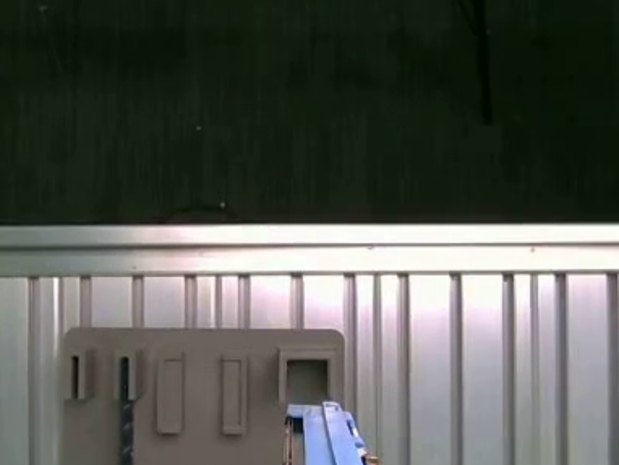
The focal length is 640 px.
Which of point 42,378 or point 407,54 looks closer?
point 42,378

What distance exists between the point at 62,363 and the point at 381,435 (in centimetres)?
23.8

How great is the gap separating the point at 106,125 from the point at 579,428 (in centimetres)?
111.2

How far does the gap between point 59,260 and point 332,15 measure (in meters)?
1.018

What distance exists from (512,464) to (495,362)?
0.255 ft

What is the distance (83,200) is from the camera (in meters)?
1.304

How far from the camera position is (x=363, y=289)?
480mm

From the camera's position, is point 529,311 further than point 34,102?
No

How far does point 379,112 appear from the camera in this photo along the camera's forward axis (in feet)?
4.378

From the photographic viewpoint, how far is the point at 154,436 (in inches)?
17.88

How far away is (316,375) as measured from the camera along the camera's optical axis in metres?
0.461

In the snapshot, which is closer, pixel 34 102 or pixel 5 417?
pixel 5 417

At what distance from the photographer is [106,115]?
132.4 cm

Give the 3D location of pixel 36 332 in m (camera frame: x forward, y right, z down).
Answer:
(0.469, -0.204, 0.075)

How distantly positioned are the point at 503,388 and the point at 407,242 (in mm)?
131

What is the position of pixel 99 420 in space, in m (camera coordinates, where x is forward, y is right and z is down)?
(0.455, -0.154, 0.137)

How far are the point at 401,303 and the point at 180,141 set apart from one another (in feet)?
3.071

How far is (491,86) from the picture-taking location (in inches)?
52.88

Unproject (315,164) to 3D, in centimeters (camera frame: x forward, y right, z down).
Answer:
(132.3, 1.1, -13.6)

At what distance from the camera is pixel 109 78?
1.332 m

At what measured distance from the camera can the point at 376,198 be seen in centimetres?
131.9
